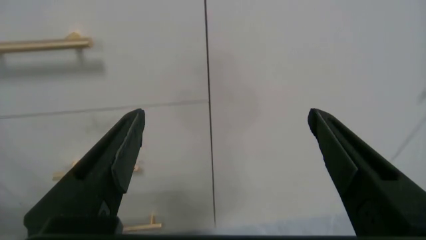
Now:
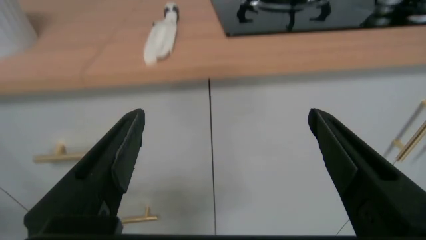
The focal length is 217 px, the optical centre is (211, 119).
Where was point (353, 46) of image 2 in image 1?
out of view
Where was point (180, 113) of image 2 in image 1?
[163, 8]
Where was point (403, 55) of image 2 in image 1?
out of view
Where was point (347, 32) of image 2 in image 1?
out of view
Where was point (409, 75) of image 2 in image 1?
out of view
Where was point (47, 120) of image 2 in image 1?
out of view
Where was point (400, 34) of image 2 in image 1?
out of view
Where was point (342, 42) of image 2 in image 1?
out of view
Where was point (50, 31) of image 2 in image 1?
out of view
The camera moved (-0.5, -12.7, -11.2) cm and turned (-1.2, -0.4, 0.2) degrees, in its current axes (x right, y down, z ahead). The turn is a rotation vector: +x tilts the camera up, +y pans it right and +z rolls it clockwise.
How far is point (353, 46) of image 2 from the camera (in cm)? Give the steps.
Same point in image 1: out of view, so can't triangulate
Estimated depth ≈ 31.1 cm
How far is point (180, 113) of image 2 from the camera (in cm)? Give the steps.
Same point in image 1: (163, 8)
Lens distortion: small
With the camera's turn undone = (163, 8) rotated by (1.2, 0.4, -0.2) degrees = (164, 3)
Disparity in y = 3 - 113 = -110 px
Pixels from centre = 3 - 119 = -116 px
Depth = (focal length · move down - pixels from centre · move ahead) / disparity = (217 · (-12.7) - (-116) · (-11.2)) / (-110) = (-2755.9 - 1299.2) / (-110) = -4055.1 / (-110) = 36.9 cm
